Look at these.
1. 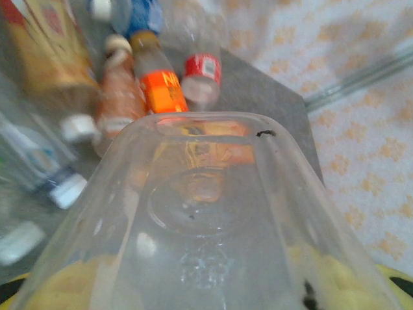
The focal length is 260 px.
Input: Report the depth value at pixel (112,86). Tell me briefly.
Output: 275mm, roughly.
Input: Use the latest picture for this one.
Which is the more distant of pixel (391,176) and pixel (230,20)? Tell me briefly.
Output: Farther: pixel (391,176)
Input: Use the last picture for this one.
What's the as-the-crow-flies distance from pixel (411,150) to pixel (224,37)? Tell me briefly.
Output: Looks like 484mm.
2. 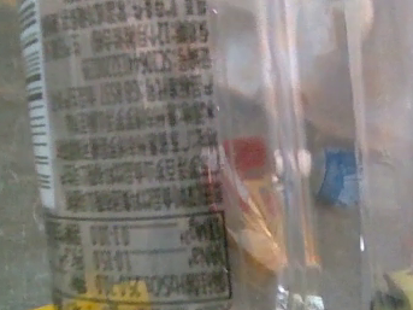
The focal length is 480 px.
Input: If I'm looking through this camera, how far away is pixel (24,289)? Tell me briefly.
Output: The depth is 406mm.
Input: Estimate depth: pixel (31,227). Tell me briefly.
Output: Close to 433mm.
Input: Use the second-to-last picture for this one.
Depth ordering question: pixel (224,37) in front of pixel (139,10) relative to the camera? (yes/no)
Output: no
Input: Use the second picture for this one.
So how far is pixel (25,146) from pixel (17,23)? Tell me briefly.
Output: Around 160mm, point to point.
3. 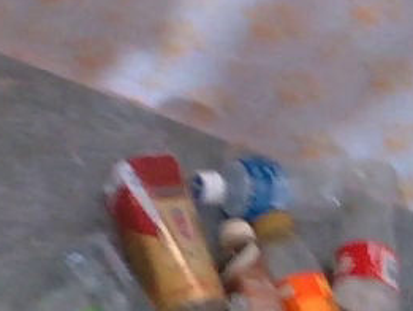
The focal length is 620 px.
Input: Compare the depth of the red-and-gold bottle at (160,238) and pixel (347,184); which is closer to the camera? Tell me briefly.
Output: The red-and-gold bottle at (160,238), I think.
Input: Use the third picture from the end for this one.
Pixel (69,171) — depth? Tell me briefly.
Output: I'd estimate 227mm.
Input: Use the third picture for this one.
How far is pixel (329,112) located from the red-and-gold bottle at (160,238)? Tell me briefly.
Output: They're about 280mm apart.
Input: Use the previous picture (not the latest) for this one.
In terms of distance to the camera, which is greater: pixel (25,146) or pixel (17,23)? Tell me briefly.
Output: Pixel (17,23).
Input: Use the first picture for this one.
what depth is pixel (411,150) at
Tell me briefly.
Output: 575mm or so.
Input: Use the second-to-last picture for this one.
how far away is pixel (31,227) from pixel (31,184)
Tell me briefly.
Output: The distance is about 42mm.
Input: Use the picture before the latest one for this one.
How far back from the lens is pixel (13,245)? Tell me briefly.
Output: That's 420mm.
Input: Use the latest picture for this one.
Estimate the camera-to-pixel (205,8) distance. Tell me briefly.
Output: Maybe 615mm.
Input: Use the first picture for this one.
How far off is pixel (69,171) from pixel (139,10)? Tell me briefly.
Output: roughly 230mm
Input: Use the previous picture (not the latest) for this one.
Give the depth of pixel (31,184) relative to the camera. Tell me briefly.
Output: Roughly 453mm from the viewpoint.
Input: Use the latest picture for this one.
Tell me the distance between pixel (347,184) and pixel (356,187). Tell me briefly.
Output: It's about 11mm.
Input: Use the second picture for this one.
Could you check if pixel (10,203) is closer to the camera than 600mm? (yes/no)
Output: yes
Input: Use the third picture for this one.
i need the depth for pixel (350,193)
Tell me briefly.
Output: Pixel (350,193) sits about 749mm away.
